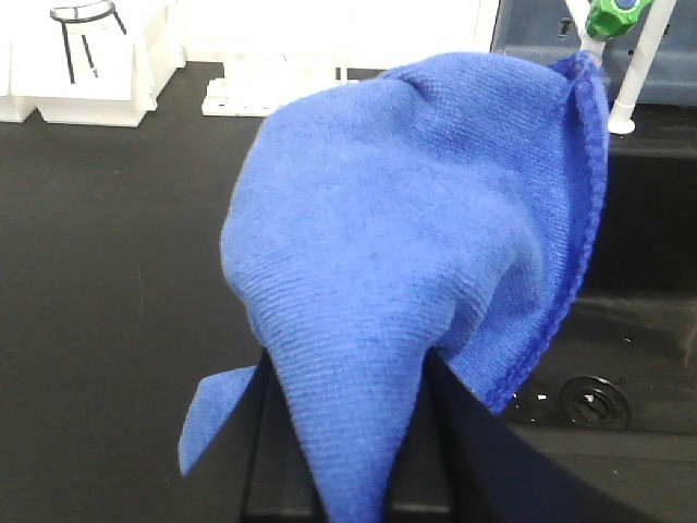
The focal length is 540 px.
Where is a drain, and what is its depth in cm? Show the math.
Position in the image: (595, 401)
Opposite edges: (561, 403), (627, 403)
Apparent size = 627 - 561 = 66 px
Physical size: about 8.8 cm
Distance from the camera = focal length * physical size / apparent size = 540 * 8.8 / 66 = 72.0 cm
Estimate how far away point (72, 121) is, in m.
0.722
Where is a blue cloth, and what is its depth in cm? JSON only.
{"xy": [414, 229], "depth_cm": 11.1}
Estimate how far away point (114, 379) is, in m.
0.436
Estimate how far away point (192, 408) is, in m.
0.163
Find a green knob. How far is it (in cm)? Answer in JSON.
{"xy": [616, 16], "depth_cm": 44.3}
